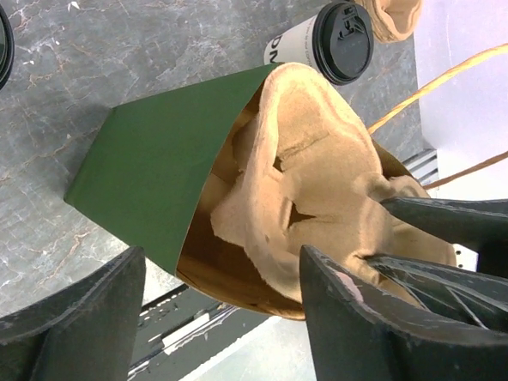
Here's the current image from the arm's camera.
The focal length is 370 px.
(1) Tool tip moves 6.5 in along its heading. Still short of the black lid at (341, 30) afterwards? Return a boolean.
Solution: true
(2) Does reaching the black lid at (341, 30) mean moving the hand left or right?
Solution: Pretty sure it's right.
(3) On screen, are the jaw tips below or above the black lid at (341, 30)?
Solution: The jaw tips appear below the black lid at (341, 30) in the photo.
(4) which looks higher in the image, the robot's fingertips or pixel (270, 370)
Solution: In the image, the robot's fingertips appear higher than pixel (270, 370).
